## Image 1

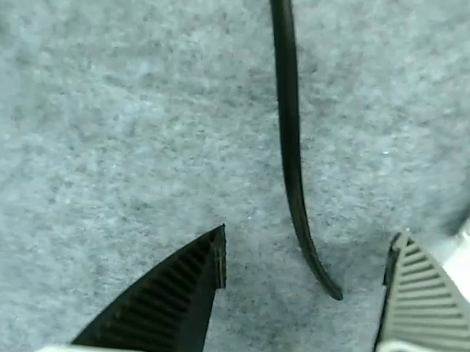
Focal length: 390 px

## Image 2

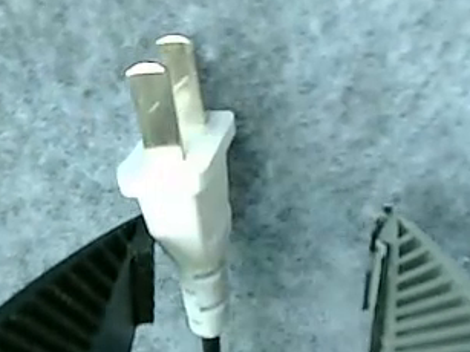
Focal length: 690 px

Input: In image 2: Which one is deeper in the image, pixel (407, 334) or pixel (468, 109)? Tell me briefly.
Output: It would be pixel (468, 109).
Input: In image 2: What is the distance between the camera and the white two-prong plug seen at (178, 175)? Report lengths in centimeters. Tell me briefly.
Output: 11.0cm, roughly.
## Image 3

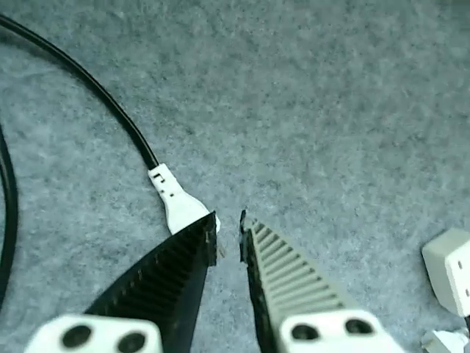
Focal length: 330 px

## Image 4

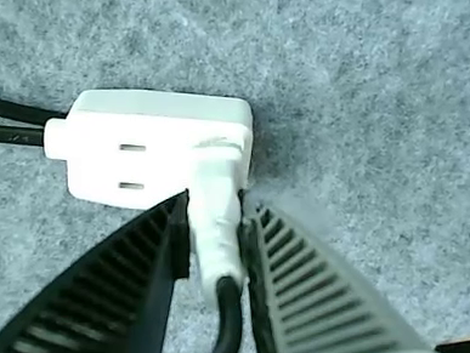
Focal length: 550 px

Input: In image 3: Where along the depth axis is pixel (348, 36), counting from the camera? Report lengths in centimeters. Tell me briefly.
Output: The camera is 18.4cm from pixel (348, 36).
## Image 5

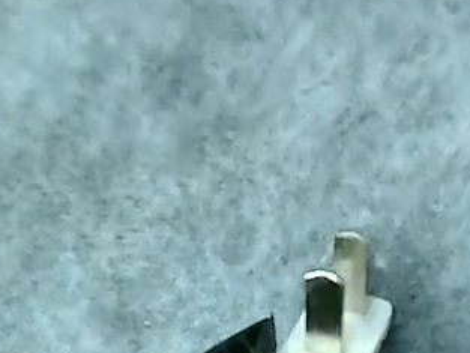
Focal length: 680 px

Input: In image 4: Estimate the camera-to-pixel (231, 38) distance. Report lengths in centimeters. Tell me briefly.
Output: It's 15.7cm away.
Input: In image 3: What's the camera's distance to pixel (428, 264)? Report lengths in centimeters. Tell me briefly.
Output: Looks like 22.5cm.
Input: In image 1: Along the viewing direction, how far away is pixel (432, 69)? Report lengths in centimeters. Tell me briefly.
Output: Around 10.3cm.
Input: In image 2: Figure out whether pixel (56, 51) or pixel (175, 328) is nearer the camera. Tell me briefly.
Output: The closer one is pixel (56, 51).
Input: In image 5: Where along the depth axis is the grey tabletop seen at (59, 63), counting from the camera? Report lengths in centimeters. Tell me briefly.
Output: I'd say 11.5cm.
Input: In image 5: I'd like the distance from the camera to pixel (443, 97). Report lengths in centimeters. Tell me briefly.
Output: That's 10.6cm.
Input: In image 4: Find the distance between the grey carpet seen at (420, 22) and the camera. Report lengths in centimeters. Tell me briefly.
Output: I'd say 15.4cm.
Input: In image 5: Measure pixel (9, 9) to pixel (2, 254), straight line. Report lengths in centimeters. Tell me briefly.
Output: Just about 4.5cm.
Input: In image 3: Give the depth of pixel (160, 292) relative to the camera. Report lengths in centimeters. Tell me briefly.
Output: About 9.1cm.
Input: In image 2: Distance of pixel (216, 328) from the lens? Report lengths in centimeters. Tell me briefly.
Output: About 13.8cm from the camera.
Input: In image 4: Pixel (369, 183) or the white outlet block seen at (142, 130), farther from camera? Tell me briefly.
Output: It would be pixel (369, 183).
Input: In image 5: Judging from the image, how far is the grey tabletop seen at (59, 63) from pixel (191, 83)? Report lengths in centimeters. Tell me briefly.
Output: Approximately 2.1cm.
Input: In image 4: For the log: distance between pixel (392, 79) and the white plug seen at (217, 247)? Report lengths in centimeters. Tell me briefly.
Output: It's about 7.9cm.
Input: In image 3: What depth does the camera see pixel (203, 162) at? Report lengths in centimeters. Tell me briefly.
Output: Looks like 17.4cm.
